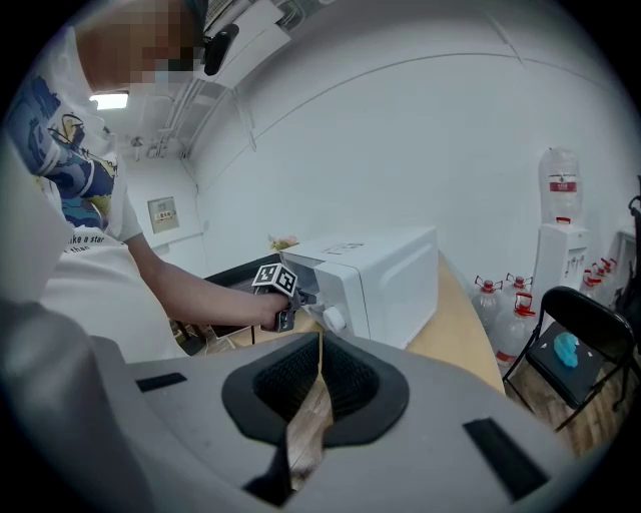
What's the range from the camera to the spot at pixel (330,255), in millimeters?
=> 296 millimeters
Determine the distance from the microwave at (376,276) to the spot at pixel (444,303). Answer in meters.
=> 0.391 meters
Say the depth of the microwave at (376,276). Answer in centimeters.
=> 20.8 centimeters
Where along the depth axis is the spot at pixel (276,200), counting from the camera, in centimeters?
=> 135.2 centimeters
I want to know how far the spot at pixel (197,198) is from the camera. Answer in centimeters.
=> 218.8 centimeters
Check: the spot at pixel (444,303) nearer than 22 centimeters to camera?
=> no
